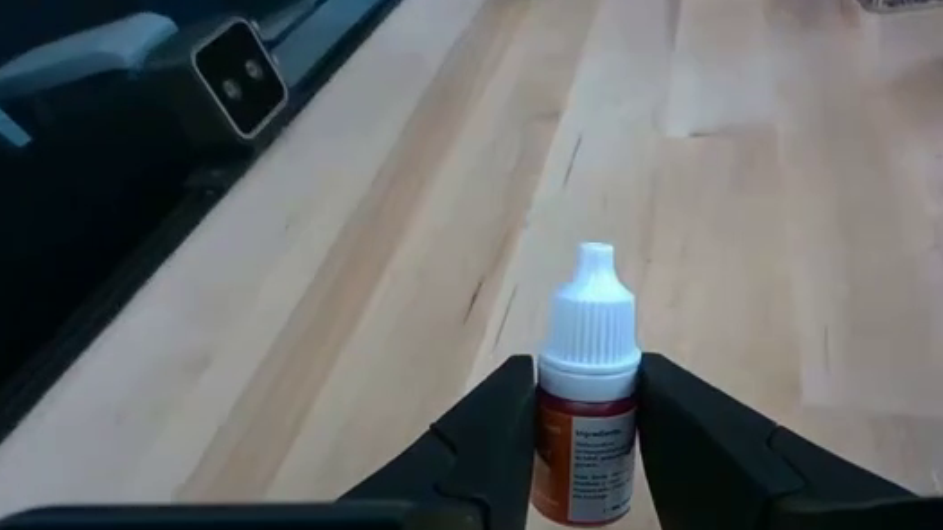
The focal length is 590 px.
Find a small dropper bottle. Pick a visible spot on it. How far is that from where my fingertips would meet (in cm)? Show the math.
Where the fingertips would meet: pixel (596, 387), depth ≈ 10.9 cm
Small dropper bottle: pixel (590, 354), depth ≈ 9.5 cm
Forward = object depth − fingertip depth = 9.5 − 10.9 = -1.4 cm
Right of the fingertips ≈ -0.2 cm
Down from the fingertips ≈ -0.8 cm
Total distance = √(forward² + right² + down²) = √((-1.4)² + (-0.2)² + (-0.8)²) = 1.6 cm
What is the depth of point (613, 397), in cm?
9.5
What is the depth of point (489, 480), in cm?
6.3
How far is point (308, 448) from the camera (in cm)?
15.9
